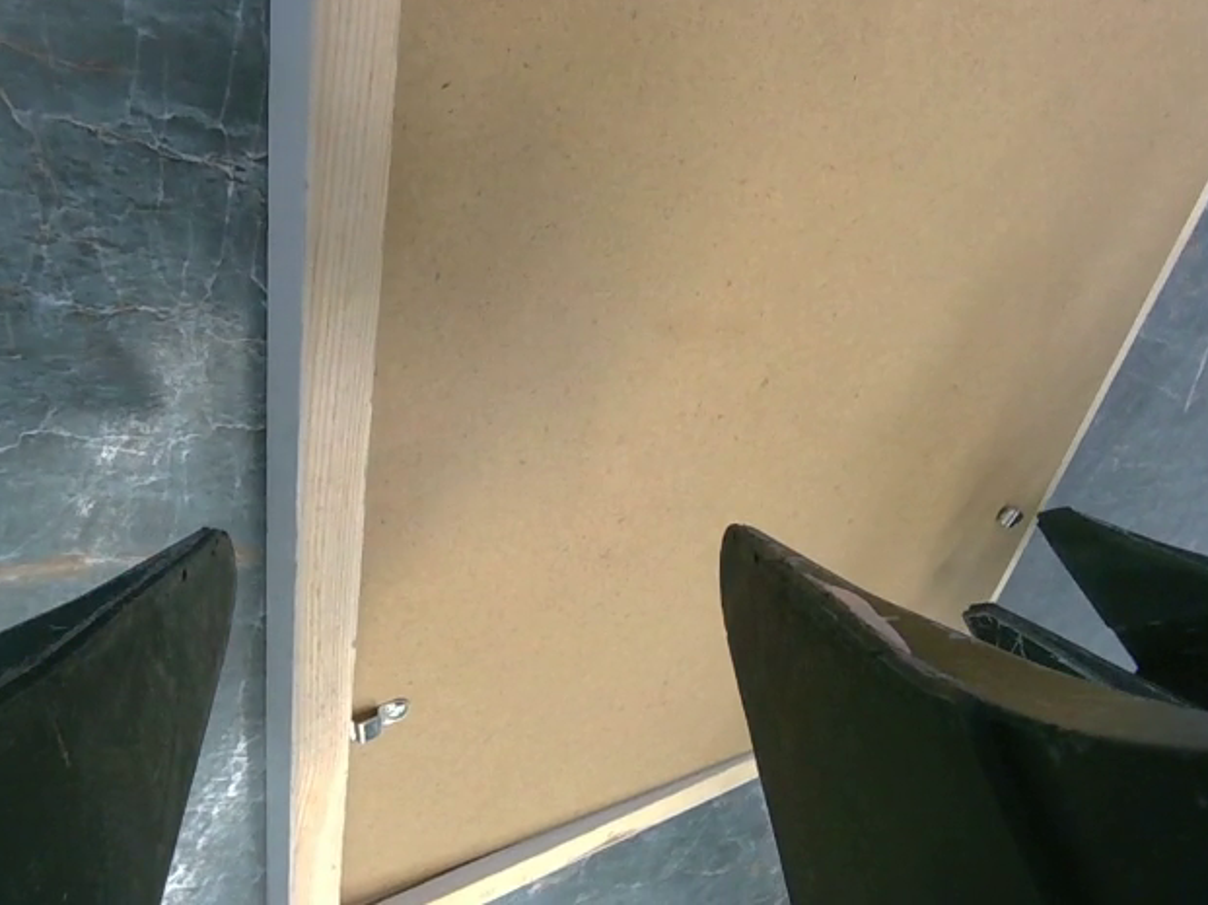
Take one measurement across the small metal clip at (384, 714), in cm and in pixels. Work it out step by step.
Physical size ~ 1.7 cm
Endpoints: (351, 738), (405, 700)
Size in the image = sqrt((405 - 351)**2 + (738 - 700)**2) = 66 px
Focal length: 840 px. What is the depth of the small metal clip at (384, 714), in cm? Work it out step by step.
Distance from the camera = focal length * physical size / size in the image = 840 * 1.7 / 66 = 21.6 cm
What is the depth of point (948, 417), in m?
0.295
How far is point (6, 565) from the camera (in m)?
0.164
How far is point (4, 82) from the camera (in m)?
0.128
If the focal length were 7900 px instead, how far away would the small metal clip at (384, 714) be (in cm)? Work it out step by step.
Distance from the camera = focal length * physical size / size in the image = 7900 * 1.7 / 66 = 203.5 cm
